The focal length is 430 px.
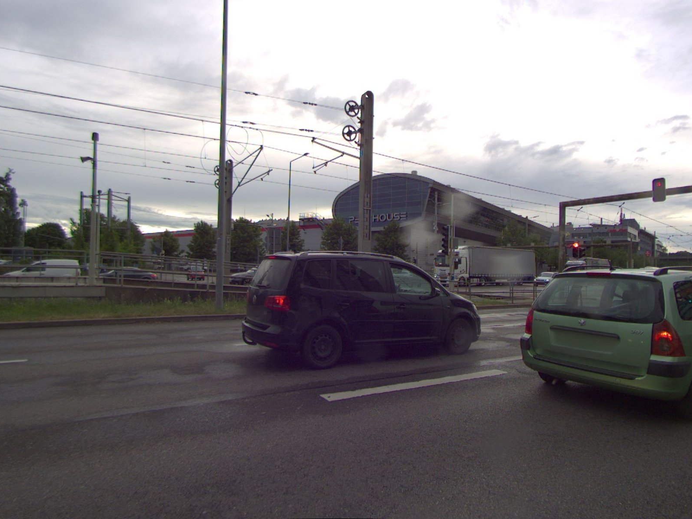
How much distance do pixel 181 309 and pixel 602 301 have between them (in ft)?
30.7

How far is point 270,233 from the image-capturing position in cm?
5041

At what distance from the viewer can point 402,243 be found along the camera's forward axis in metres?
66.3

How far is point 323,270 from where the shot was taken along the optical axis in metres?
6.18

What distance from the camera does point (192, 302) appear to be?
12.0m

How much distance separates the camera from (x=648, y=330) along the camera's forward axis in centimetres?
413

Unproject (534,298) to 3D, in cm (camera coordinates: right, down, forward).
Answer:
(223, 44, 509)

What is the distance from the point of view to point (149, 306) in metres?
10.8

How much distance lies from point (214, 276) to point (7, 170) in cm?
2725

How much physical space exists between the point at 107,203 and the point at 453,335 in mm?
41605

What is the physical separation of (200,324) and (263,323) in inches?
178

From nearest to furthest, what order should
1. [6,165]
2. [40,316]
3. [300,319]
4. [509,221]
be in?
[300,319], [40,316], [6,165], [509,221]

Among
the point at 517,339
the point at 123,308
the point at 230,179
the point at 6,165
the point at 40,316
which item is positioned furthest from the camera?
the point at 6,165

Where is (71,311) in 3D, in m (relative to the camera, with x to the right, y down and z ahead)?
(-6.39, 1.15, 9.80)

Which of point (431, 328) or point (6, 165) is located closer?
point (431, 328)

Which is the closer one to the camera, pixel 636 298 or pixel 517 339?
pixel 636 298

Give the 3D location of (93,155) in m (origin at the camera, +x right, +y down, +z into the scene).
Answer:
(-6.95, -2.75, 11.62)

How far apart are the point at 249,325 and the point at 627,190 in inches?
891

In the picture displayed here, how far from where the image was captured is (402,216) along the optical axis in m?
73.9

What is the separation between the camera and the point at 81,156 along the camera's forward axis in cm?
1150

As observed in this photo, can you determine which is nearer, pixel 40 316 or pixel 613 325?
pixel 613 325

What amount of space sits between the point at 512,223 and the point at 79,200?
207 feet

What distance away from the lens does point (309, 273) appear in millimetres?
6200
